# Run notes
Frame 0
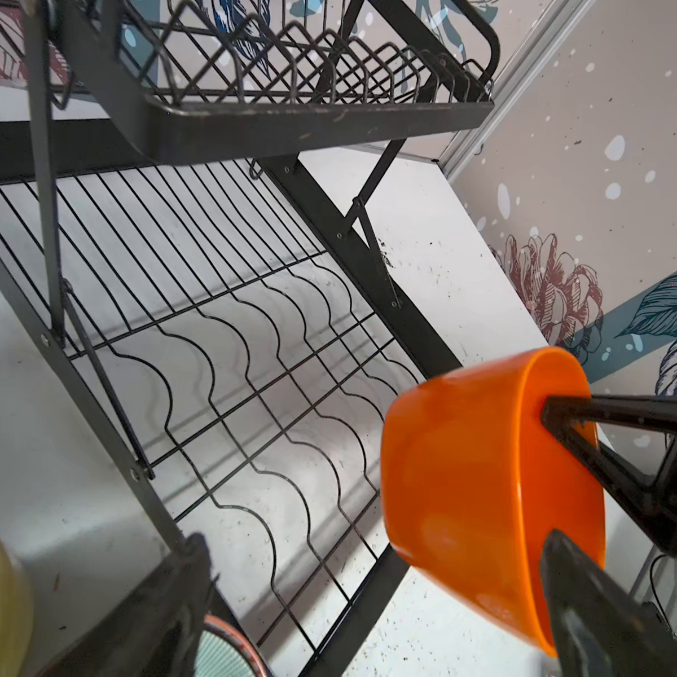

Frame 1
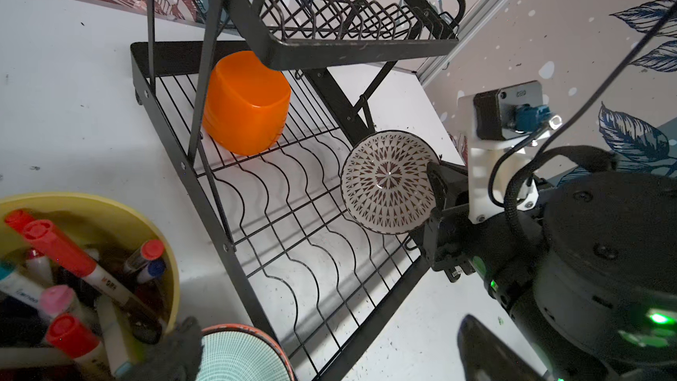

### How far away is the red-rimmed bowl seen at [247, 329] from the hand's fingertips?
About 154 mm

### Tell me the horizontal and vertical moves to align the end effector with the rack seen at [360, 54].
Right 25 mm, up 76 mm

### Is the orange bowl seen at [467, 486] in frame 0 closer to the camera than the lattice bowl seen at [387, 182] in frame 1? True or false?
True

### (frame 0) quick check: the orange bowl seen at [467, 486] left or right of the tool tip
Right

